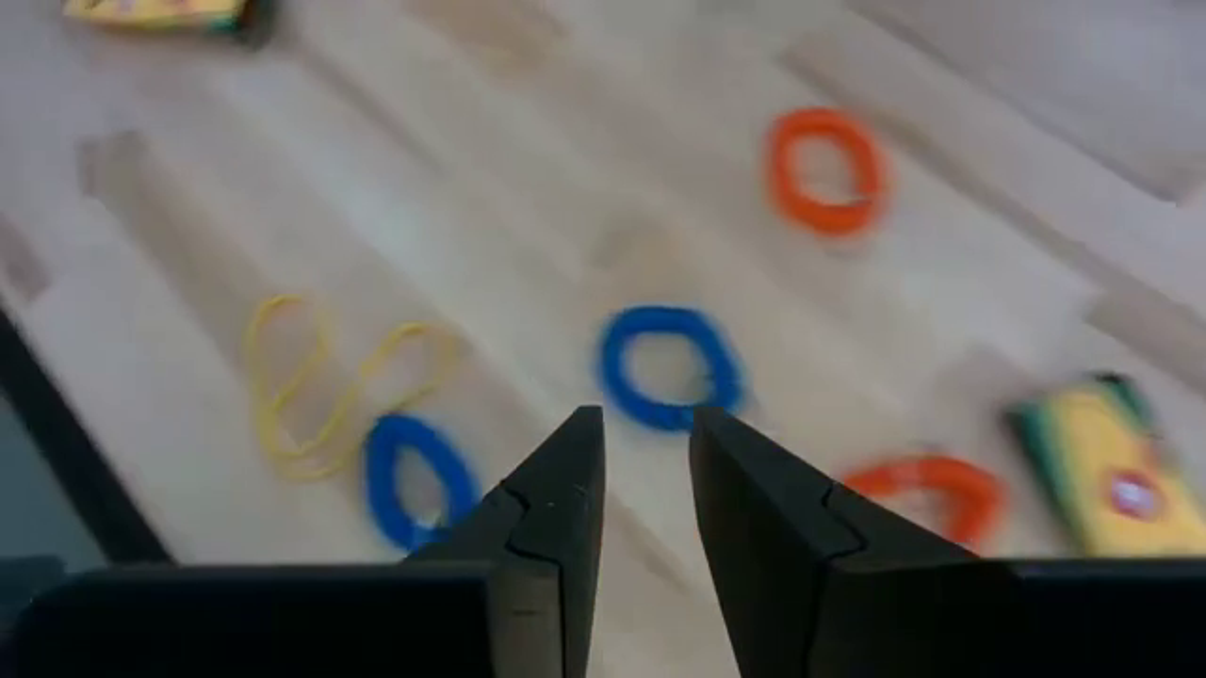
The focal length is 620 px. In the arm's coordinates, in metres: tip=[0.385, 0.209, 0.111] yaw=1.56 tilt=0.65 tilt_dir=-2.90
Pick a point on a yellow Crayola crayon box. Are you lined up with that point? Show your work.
Yellow Crayola crayon box: at (1120, 496)
Where the gripper would land if it went straight down: (693, 475)
Gap right in the image: about 0.132 m
Gap up in the image: about -0.008 m
Image right, in the arm's axes = (cos(yaw), sin(yaw)) = (cos(1.56), sin(1.56)) = (0.011, 1.000)
Image up, in the arm's axes = (-sin(yaw), cos(yaw)) = (-1.000, 0.011)
Move = gap right * image right + gap up * image up = 0.132 * (0.011, 1.000) + (-0.008) * (-1.000, 0.011) = (0.009, 0.132) m
Target = tip + move = (0.385, 0.209) + (0.009, 0.132) = (0.394, 0.341) m
Distance to move = sqrt(0.009^2 + 0.132^2) = 0.132 m
Lined up (within 0.02 m)? 0.132 >= 0.02, so no
